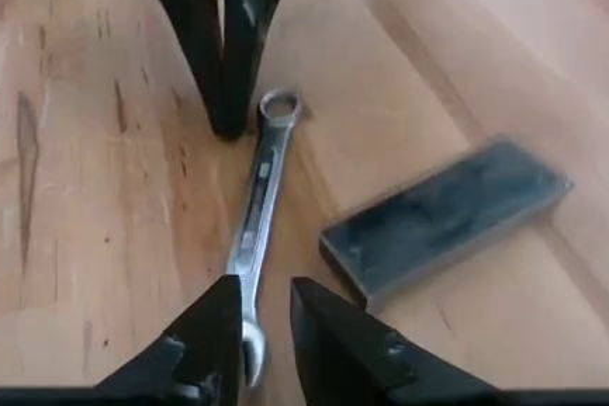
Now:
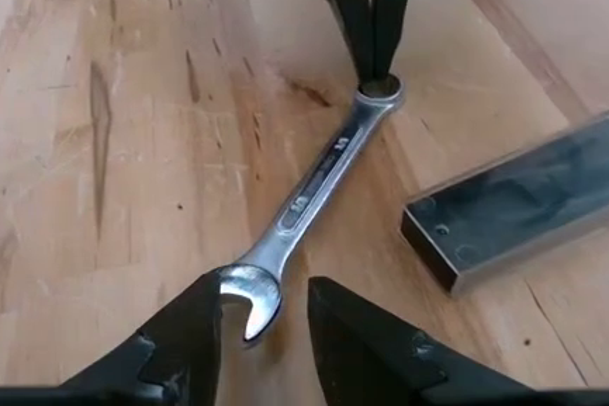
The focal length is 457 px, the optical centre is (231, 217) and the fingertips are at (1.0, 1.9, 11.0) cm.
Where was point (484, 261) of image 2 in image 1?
[392, 281]
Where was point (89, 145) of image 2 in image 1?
[15, 179]
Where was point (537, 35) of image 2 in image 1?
[442, 62]
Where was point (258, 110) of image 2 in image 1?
[184, 139]
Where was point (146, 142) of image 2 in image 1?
[74, 174]
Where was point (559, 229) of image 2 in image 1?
[460, 247]
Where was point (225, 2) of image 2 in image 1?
[153, 30]
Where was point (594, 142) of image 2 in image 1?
[489, 165]
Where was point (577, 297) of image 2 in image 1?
[478, 310]
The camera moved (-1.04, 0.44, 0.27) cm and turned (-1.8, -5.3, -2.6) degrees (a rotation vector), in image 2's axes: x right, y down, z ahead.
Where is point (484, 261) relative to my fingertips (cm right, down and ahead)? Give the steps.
In image 1: (392, 281)
Lens distortion: small
With the camera's turn undone = (392, 281) rotated by (1.8, 5.3, 2.6) degrees = (438, 277)
Shift in x = 438 - 484 = -46 px
Pixels from centre = 438 - 231 = 207 px
Depth = (focal length * move right - pixels from centre * move ahead) / shift = (457 * (-1.04) - 207 * 0.27) / (-46) = (-475.28 - 55.89) / (-46) = -531.17 / (-46) = 11.5 cm
Right of the camera = (x - centre x) * depth / focal length = (484 - 231) * 11.5 / 457 = 6.4 cm
Down from the camera = (y - centre y) * depth / focal length = (261 - 217) * 11.5 / 457 = 1.1 cm
Offset = (right, down, depth) - fingertips = (6.4, 1.1, 11.5) - (1.0, 1.9, 11.0) = (5.4, -0.8, 0.5) cm
Is that point where the fingertips would close? no
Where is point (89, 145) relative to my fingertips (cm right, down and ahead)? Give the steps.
In image 1: (15, 179)
Lens distortion: small
With the camera's turn undone = (15, 179) rotated by (1.8, 5.3, 2.6) degrees = (66, 158)
Shift in x = 66 - 89 = -23 px
Pixels from centre = 66 - 231 = -165 px
Depth = (focal length * move right - pixels from centre * move ahead) / shift = (457 * (-1.04) - (-165) * 0.27) / (-23) = (-475.28 - (-44.55)) / (-23) = -430.73 / (-23) = 18.7 cm
Right of the camera = (x - centre x) * depth / focal length = (89 - 231) * 18.7 / 457 = -5.8 cm
Down from the camera = (y - centre y) * depth / focal length = (145 - 217) * 18.7 / 457 = -2.9 cm
Offset = (right, down, depth) - fingertips = (-5.8, -2.9, 18.7) - (1.0, 1.9, 11.0) = (-6.8, -4.8, 7.7) cm
Is that point where the fingertips would close? no
